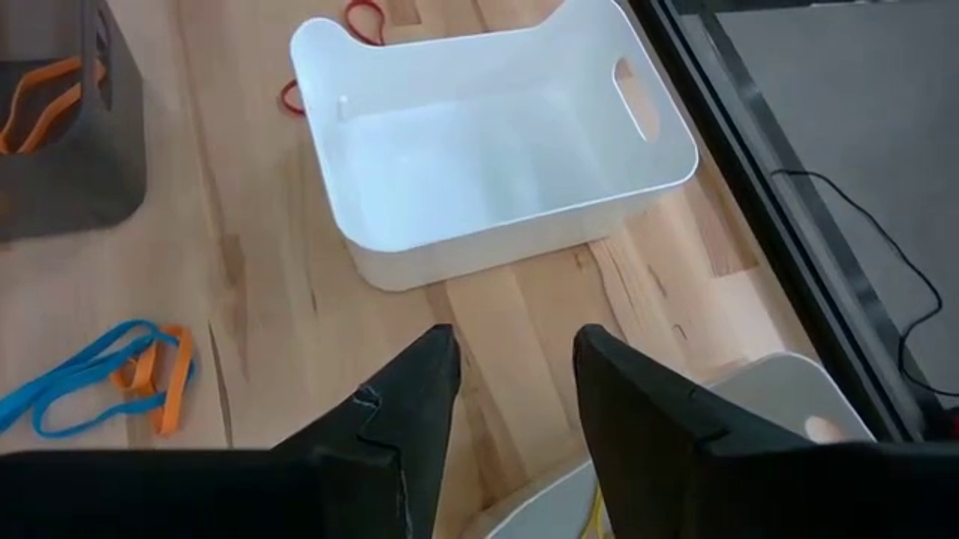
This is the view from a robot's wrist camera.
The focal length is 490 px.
Question: To avoid a collision with the grey basket at <71, 184>, should the gripper sidestep left or right?
1. right 2. left
Answer: 1. right

Question: Looking at the picture, would you say the white basket at <490, 162> is left or right of the grey basket at <71, 184>?
1. right 2. left
Answer: 1. right

